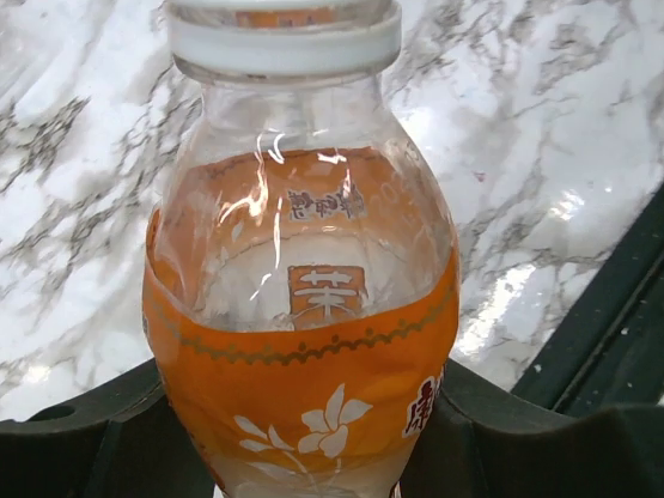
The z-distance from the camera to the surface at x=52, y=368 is 31.9 centimetres.
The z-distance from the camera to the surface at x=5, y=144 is 34.9 centimetres.
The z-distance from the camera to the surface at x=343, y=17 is 6.3 centimetres.
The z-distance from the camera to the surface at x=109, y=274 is 33.2 centimetres.
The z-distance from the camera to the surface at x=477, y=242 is 33.9 centimetres.
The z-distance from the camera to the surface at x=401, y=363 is 6.8 centimetres.
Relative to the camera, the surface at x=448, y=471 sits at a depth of 6.9 centimetres.
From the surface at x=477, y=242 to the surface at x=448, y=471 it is 28.7 centimetres.
